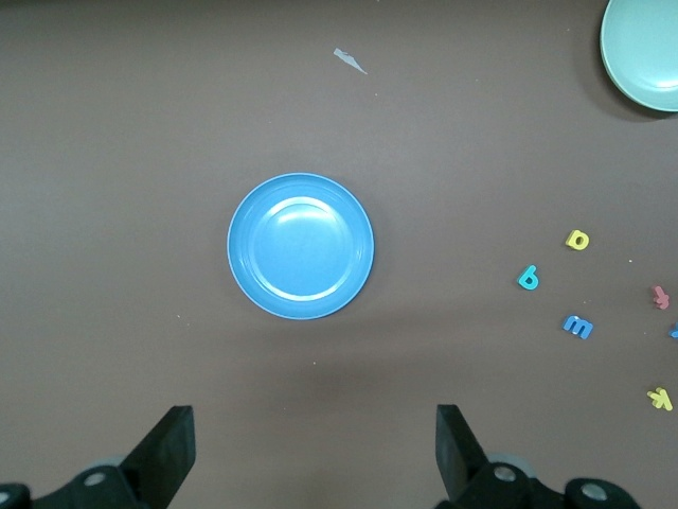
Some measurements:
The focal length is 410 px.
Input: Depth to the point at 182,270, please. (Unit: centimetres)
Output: About 58.3 cm
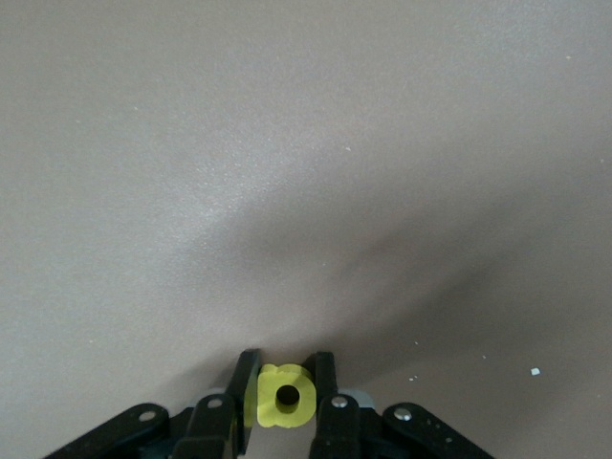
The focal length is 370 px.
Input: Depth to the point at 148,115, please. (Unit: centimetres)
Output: About 15.3 cm
